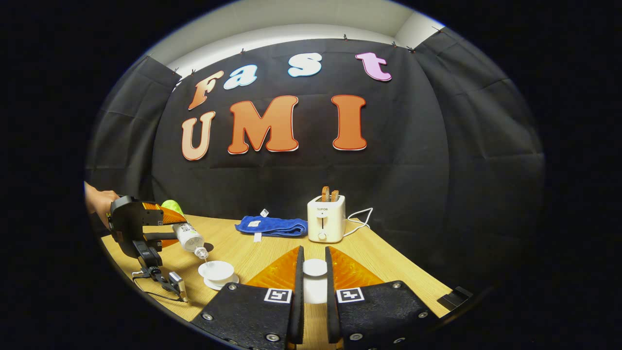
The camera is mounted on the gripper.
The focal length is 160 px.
Pixel (344,223) has a depth from the camera of 55.5 centimeters.
The image puts pixel (423,250) at a depth of 51.3 centimeters.
In camera coordinates, pixel (372,115) has a depth of 61.5 centimeters.
From the viewpoint of this photo, pixel (361,149) is 64.7 centimeters away.
The image puts pixel (317,145) at a depth of 66.9 centimeters.
The range from the camera to pixel (314,183) is 70.2 centimeters.
Pixel (388,232) has a depth from the camera of 64.6 centimeters.
